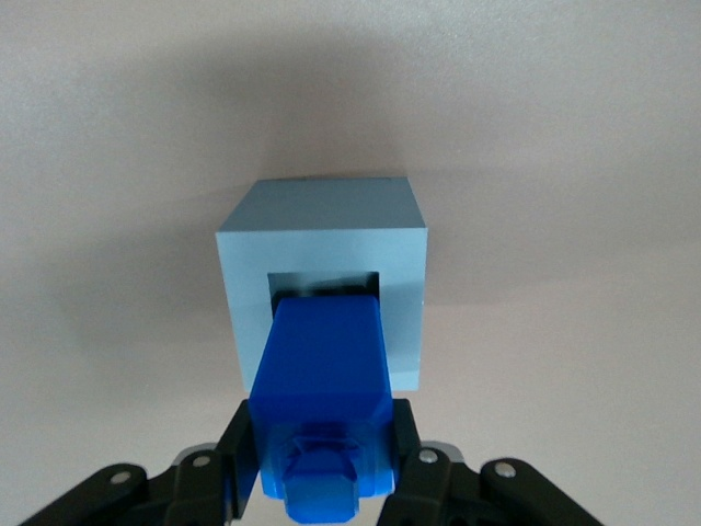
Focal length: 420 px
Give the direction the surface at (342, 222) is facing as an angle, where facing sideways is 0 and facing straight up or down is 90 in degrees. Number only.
1
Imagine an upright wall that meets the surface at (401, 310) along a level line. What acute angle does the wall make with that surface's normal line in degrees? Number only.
1
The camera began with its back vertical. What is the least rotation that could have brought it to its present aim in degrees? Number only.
64
